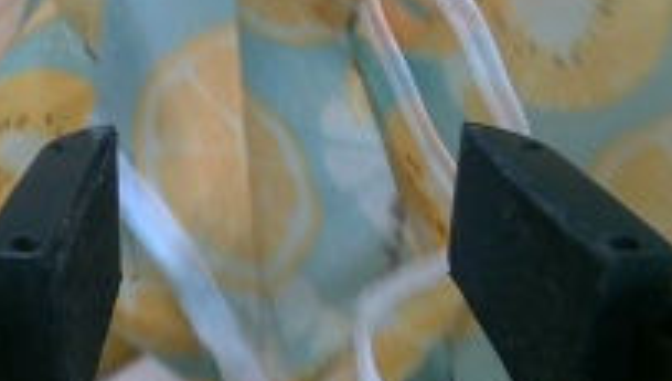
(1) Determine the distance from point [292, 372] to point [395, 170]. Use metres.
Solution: 0.051
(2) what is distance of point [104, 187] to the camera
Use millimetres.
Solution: 91
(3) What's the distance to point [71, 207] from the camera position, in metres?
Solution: 0.077
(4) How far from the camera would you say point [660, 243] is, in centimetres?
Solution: 7.5
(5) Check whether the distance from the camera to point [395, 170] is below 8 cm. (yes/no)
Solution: no
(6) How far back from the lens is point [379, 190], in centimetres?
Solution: 16.8
